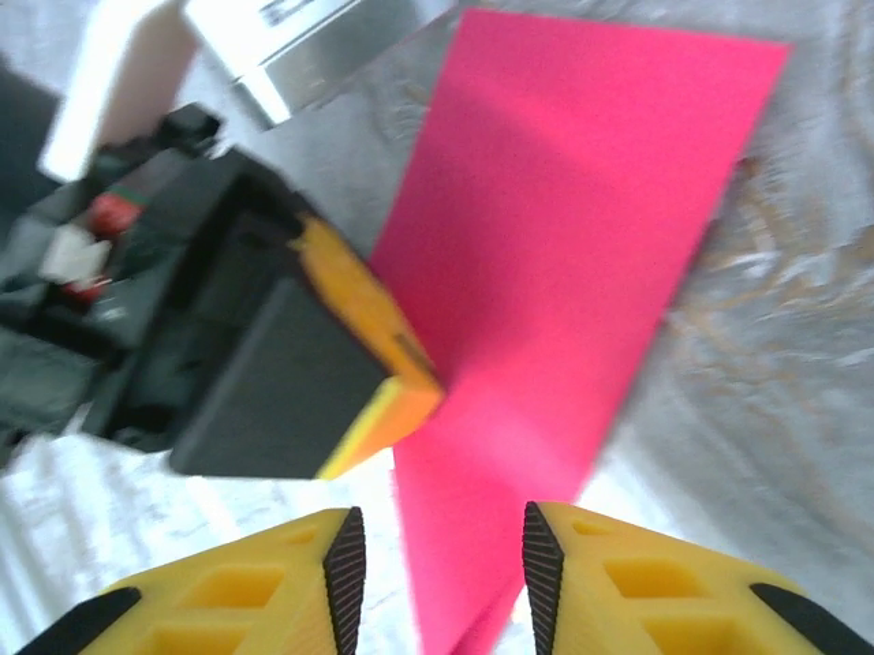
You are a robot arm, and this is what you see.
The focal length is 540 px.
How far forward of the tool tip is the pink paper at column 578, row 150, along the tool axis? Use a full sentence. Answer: Along where the gripper points, the separation between its tips and the pink paper at column 578, row 150 is 8.9 cm.
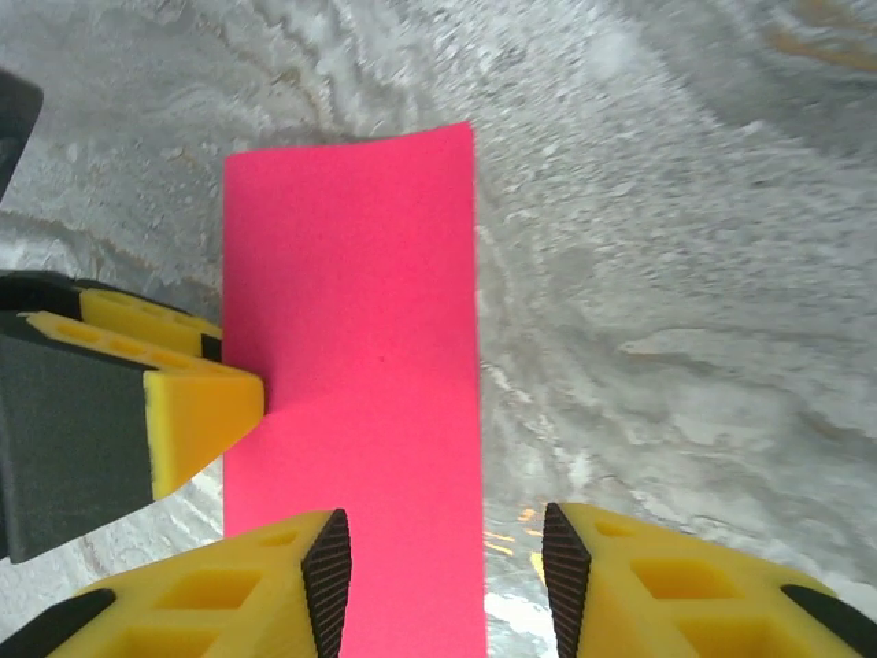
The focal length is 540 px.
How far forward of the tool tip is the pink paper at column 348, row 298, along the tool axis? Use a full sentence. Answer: Along where the gripper points, the separation between its tips and the pink paper at column 348, row 298 is 8.6 cm.
